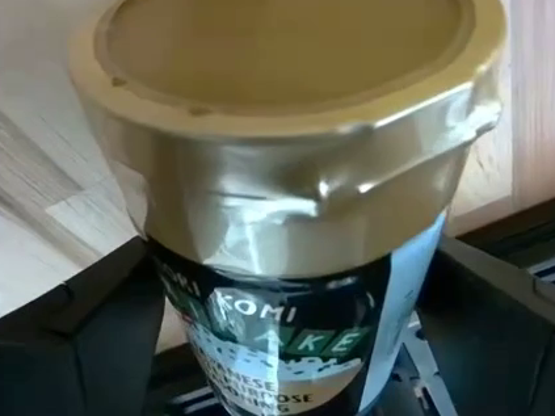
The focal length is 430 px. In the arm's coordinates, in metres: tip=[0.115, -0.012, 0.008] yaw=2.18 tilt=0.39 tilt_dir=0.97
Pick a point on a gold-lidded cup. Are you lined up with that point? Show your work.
Gold-lidded cup: pixel (294, 141)
Going straight down, the gripper lands at: (278, 188)
Error right in the image ≈ -0.010 m, after correcting for the viewing angle (in raw pixels, the point is right of the landing spot)
Error up in the image ≈ 0.057 m
Image right, in the arm's axes = (cos(yaw), sin(yaw)) = (cos(2.18), sin(2.18)) = (-0.572, 0.820)
Image up, in the arm's axes = (-sin(yaw), cos(yaw)) = (-0.820, -0.572)
Move = error right × image right + error up × image up = -0.010 × (-0.572, 0.820) + 0.057 × (-0.820, -0.572) = (-0.041, -0.041) m
Goal = tip + move = (0.115, -0.012) + (-0.041, -0.041) = (0.074, -0.053) m
Distance to move = √((-0.041)² + (-0.041)²) = 0.058 m
Lined up (within 0.02 m)? 0.058 ≥ 0.02, so no
